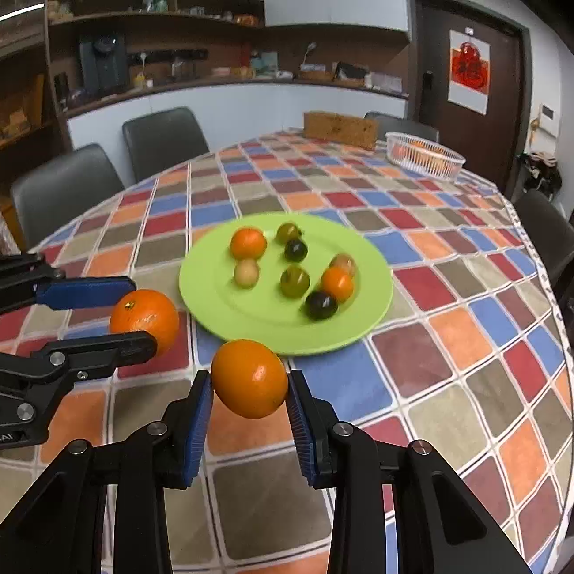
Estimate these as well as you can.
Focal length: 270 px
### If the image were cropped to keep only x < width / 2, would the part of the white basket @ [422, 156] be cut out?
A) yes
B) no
A)

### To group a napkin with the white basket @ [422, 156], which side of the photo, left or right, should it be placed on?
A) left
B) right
B)

